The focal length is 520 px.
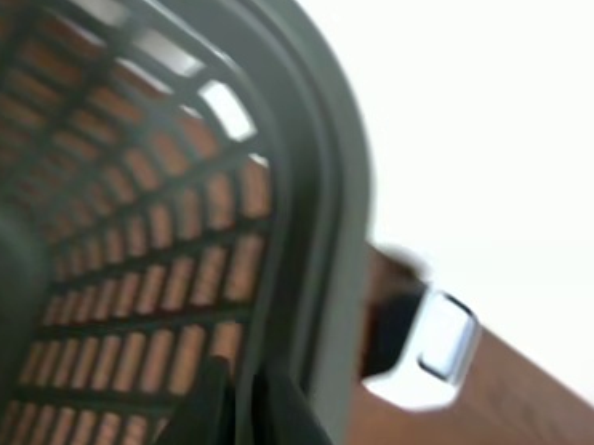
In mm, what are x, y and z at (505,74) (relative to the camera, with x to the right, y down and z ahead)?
(148, -107, 388)

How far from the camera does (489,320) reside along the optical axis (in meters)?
0.744

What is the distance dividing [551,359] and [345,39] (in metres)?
0.647

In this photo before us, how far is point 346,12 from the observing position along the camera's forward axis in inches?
14.41

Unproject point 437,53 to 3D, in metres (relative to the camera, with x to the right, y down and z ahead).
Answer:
(0.100, -0.122, 0.383)

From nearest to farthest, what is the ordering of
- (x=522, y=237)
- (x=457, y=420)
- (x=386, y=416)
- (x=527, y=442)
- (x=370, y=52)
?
1. (x=370, y=52)
2. (x=522, y=237)
3. (x=386, y=416)
4. (x=457, y=420)
5. (x=527, y=442)

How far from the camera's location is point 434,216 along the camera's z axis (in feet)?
1.827

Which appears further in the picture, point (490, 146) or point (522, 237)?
point (522, 237)

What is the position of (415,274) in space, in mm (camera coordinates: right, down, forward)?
(146, 65, 677)

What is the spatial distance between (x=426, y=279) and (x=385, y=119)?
11.64 inches

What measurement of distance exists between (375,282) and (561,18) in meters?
0.362

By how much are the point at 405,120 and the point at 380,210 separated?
0.144 meters

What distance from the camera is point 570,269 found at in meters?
0.592

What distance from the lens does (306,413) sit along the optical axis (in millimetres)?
73

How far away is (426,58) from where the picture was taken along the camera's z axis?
38.7cm

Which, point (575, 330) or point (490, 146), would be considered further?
point (575, 330)

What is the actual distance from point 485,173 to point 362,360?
244 mm

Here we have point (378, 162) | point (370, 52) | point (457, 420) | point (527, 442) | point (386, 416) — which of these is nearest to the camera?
point (370, 52)

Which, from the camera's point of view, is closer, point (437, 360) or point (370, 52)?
point (370, 52)

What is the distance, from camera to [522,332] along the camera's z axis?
761 millimetres

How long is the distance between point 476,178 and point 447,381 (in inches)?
8.82

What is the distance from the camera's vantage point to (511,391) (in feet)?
2.604

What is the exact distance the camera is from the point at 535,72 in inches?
15.02
